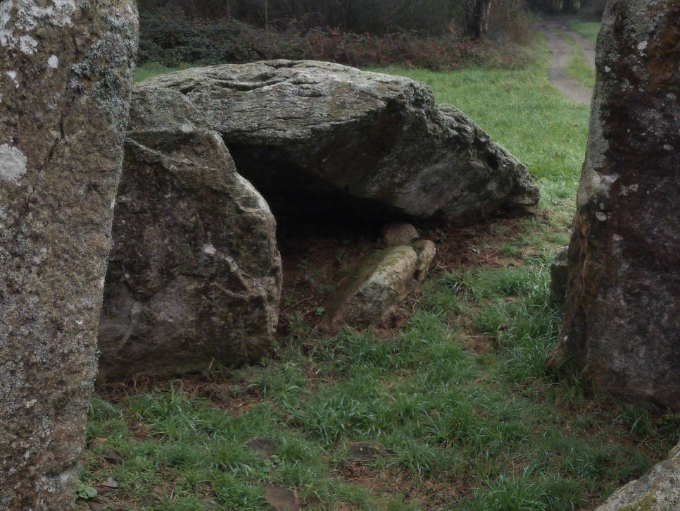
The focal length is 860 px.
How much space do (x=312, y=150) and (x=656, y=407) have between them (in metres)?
3.04

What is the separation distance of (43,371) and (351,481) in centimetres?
230

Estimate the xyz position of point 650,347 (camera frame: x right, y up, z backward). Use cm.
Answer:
(176, -52, -480)

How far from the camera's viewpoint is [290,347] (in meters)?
5.90

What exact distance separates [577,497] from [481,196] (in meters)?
3.97

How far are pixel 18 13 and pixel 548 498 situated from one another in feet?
10.3

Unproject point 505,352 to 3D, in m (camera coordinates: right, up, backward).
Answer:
(1.13, -0.66, -5.77)

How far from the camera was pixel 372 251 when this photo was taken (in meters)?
6.99

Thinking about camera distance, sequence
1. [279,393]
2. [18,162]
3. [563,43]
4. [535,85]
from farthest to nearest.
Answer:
[563,43], [535,85], [279,393], [18,162]

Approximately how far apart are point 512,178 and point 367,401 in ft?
11.2

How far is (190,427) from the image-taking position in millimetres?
4835

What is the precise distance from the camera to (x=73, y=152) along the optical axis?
8.64ft

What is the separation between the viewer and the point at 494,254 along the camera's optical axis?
7.47 metres

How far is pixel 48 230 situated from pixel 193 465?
2202 mm

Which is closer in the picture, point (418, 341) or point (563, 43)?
point (418, 341)

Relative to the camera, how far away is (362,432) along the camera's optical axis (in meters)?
4.90

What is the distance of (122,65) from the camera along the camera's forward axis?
2.77 m

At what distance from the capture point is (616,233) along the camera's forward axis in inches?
189

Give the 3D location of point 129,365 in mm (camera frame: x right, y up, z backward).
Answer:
(-1310, -689, -5422)

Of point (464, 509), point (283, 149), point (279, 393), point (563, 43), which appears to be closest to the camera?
point (464, 509)

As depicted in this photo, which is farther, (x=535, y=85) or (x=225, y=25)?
(x=225, y=25)

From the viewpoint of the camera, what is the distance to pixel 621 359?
193 inches

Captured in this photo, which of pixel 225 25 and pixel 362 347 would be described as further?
pixel 225 25
